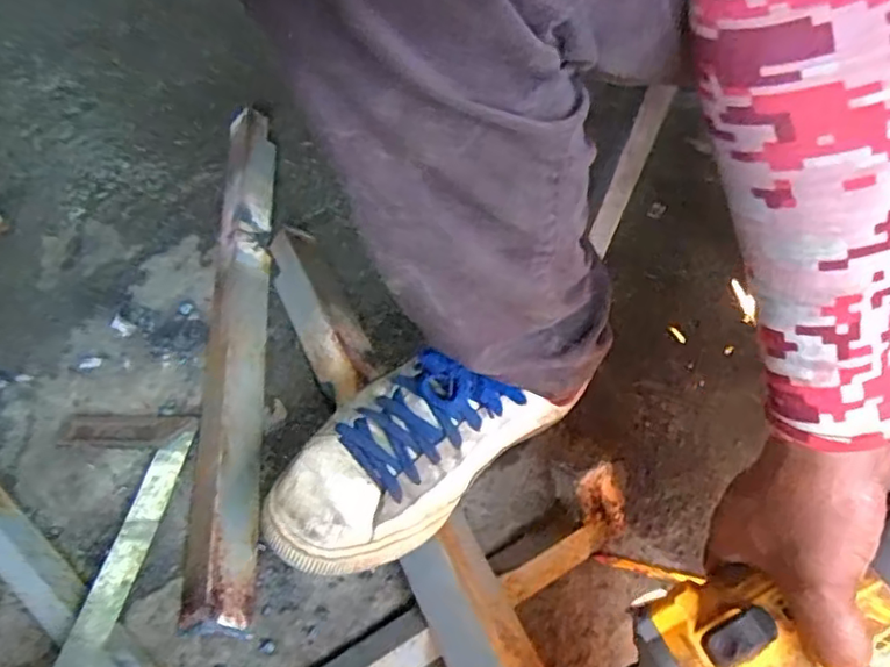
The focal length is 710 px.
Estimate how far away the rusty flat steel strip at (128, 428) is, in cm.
58.8
